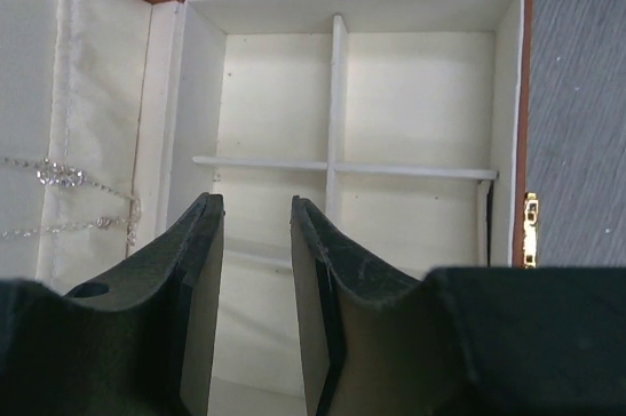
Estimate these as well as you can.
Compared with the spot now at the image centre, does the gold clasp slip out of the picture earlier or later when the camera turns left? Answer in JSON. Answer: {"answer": "earlier"}
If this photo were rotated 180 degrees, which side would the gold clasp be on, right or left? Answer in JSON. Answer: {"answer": "left"}
